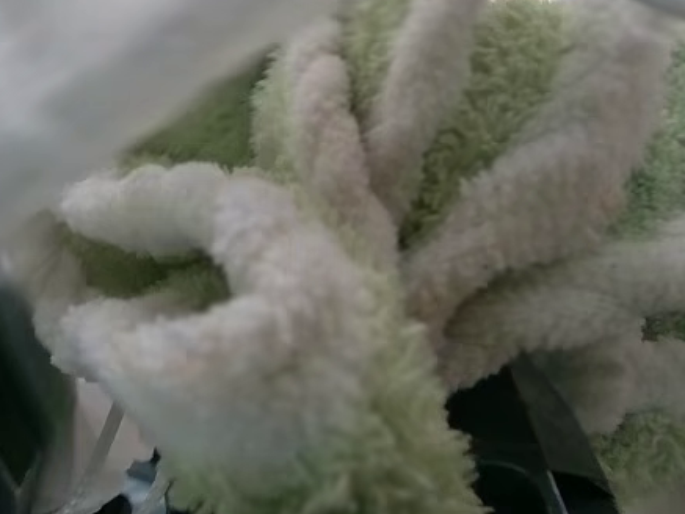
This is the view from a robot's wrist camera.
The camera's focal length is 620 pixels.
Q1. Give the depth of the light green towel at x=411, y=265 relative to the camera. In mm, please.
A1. 63

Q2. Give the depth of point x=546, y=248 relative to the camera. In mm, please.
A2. 64

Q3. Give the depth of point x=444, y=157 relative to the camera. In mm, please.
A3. 64

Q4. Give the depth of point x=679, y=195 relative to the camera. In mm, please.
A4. 74

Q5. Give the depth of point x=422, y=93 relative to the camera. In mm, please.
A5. 62

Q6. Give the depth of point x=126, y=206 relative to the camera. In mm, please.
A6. 64

